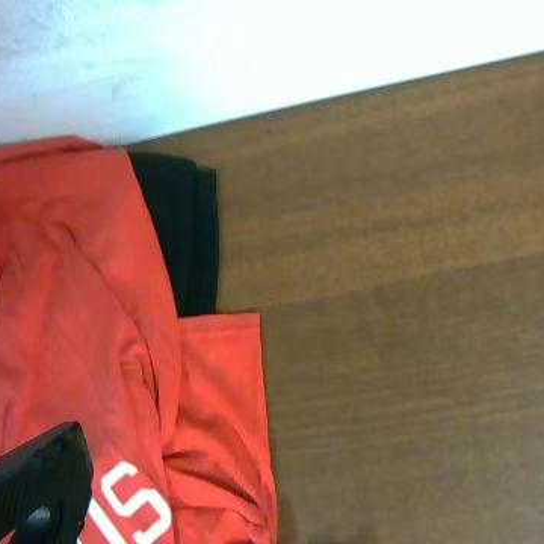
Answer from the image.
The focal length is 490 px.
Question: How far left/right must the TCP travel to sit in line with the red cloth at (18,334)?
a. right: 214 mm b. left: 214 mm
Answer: b. left: 214 mm

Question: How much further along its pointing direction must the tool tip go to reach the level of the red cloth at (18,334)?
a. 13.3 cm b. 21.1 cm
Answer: b. 21.1 cm

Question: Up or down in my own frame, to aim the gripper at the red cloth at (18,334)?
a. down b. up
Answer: a. down

